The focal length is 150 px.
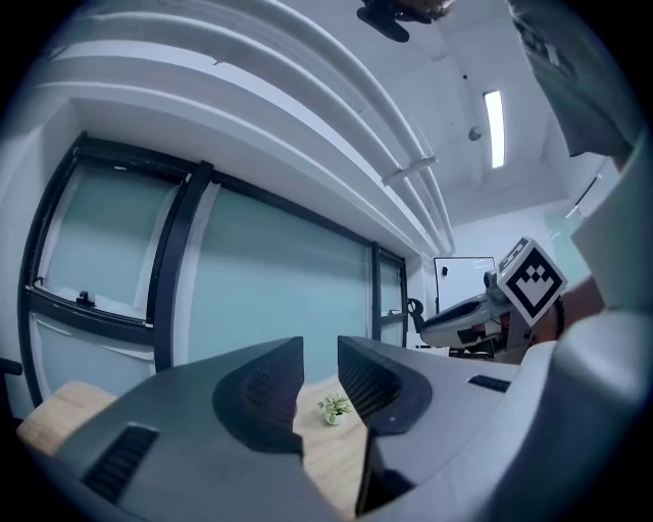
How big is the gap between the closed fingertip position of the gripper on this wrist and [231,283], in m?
0.820

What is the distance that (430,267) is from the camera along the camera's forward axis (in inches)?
93.82

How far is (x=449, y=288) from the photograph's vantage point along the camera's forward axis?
1.766 m

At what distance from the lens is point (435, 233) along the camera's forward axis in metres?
1.835

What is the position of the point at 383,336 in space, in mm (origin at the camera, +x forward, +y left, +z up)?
(1639, -706, -890)

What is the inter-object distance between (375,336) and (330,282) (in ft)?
2.599

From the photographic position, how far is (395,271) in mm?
2110

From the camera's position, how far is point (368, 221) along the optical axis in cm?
124.2

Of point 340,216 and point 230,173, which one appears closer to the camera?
point 230,173

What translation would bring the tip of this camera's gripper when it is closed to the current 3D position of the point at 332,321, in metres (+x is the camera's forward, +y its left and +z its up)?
(1.066, -0.063, -0.426)

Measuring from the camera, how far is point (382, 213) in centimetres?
142.9

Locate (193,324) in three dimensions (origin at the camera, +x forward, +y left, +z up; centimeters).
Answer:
(59.0, 63.8, -31.1)

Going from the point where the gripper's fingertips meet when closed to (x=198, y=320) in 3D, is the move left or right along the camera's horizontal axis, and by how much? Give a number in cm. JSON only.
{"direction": "left", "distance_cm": 62.6}

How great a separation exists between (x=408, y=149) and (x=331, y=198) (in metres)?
0.578

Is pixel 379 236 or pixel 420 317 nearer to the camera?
pixel 420 317

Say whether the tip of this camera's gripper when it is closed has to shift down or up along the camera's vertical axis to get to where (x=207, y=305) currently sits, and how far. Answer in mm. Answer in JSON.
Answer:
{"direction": "down", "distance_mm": 168}

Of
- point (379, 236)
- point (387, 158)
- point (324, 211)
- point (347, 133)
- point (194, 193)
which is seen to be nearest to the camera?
point (194, 193)

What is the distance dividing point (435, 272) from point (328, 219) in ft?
5.793

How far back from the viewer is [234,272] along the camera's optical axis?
0.771 meters

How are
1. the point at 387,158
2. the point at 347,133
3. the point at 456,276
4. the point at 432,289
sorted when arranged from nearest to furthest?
the point at 347,133 → the point at 387,158 → the point at 456,276 → the point at 432,289

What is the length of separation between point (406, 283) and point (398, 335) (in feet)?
2.560

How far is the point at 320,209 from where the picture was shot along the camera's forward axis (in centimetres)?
110.7

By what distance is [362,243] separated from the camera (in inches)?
62.35

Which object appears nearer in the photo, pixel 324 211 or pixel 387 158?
pixel 387 158

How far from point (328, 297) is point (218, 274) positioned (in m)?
0.782

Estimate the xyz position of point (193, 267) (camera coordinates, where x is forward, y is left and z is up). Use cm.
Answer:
(63.3, 64.8, -2.9)

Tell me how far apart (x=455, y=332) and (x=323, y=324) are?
106.3cm
